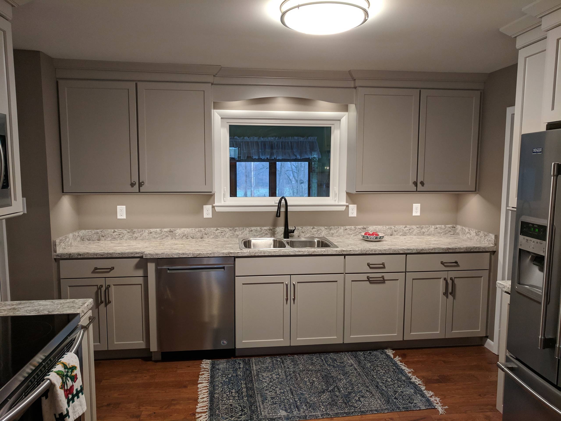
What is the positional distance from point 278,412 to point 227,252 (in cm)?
114

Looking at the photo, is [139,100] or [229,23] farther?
[139,100]

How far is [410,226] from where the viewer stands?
3674mm

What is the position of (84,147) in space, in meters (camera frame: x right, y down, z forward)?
(-1.52, -0.49, 3.00)

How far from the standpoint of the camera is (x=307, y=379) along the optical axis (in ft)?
8.95

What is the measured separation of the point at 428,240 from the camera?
3.44 metres

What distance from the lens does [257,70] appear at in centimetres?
314

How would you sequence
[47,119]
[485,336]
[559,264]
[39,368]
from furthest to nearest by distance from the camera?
[485,336]
[47,119]
[559,264]
[39,368]

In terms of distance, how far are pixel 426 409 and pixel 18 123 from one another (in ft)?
10.9

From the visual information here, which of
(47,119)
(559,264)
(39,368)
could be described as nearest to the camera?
(39,368)

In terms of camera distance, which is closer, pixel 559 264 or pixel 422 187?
pixel 559 264

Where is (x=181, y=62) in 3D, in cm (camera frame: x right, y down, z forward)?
(-76, -114, 297)

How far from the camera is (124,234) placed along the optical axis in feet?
11.0

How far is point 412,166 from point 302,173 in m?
0.98

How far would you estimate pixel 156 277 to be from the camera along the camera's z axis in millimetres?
2912

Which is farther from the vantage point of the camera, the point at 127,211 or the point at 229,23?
the point at 127,211

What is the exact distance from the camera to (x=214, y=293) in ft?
9.70

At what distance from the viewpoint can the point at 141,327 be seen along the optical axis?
3.00 metres

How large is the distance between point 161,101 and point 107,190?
2.70 feet

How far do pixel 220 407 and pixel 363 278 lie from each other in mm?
1417

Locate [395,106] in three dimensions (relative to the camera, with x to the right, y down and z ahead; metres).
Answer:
(0.98, -0.88, 3.27)

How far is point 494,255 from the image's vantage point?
3.19 m

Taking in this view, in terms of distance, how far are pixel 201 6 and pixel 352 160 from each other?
1871mm
